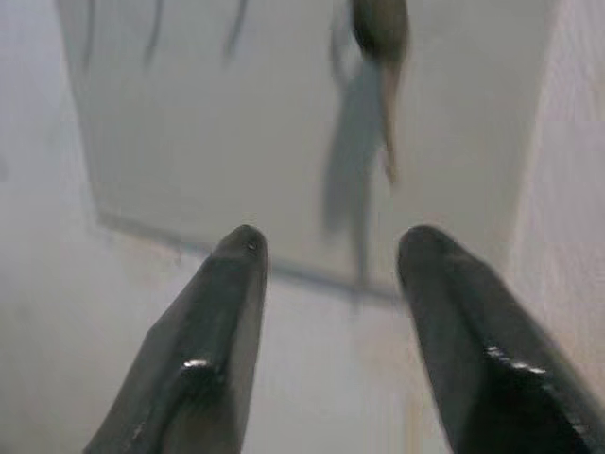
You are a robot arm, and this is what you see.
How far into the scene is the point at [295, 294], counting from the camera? Around 8.3 in
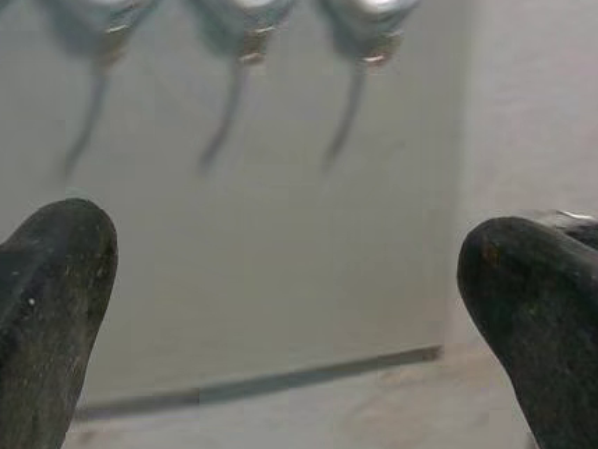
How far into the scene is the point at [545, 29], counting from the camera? Around 12.8 in
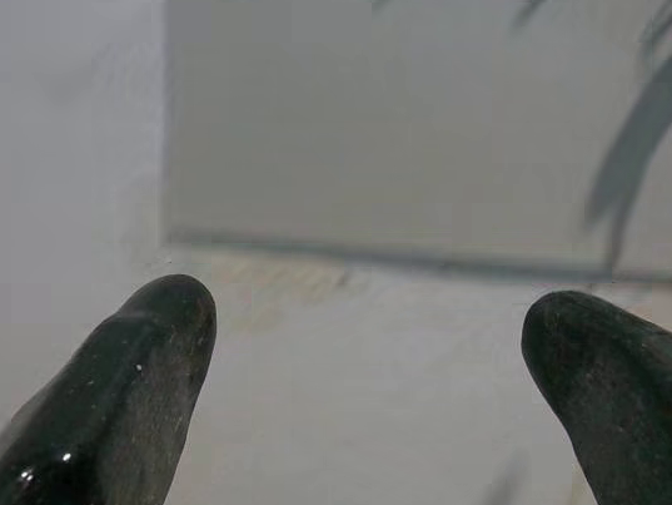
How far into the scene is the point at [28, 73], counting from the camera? Around 8.4 in
